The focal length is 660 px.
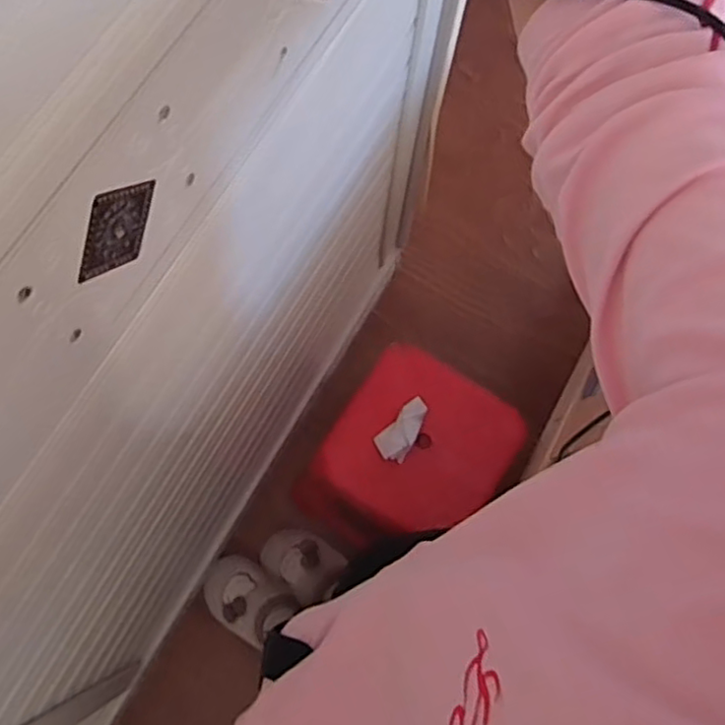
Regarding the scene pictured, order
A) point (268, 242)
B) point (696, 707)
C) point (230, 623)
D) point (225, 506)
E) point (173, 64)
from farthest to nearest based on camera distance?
point (230, 623)
point (225, 506)
point (268, 242)
point (173, 64)
point (696, 707)

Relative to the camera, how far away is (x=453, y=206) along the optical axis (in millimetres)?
1514

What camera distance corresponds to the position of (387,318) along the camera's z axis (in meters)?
1.580

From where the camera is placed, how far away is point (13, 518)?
0.467 meters

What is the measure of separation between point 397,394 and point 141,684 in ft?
2.558

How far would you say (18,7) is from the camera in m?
0.261

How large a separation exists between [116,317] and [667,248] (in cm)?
35.0

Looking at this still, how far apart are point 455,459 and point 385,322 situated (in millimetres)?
615

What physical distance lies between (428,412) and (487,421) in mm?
93

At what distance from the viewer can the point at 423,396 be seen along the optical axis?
105.5cm

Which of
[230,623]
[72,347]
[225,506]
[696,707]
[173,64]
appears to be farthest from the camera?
[230,623]

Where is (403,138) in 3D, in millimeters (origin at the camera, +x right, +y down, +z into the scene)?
(62, -339, 1000)

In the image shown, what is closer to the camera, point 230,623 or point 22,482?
point 22,482

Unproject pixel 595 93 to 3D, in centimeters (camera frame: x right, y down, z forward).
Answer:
(12.0, -13.9, 34.4)

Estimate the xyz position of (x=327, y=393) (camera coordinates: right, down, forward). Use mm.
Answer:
(-78, 69, 1469)

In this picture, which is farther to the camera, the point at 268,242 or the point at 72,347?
the point at 268,242

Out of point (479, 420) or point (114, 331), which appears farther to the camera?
point (479, 420)

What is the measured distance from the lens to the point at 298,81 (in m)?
0.541

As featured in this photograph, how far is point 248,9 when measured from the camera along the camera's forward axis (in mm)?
422

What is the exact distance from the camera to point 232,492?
116.8cm

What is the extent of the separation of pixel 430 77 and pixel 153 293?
1.953ft

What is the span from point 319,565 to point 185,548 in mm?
324

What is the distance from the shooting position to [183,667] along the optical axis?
1.290m
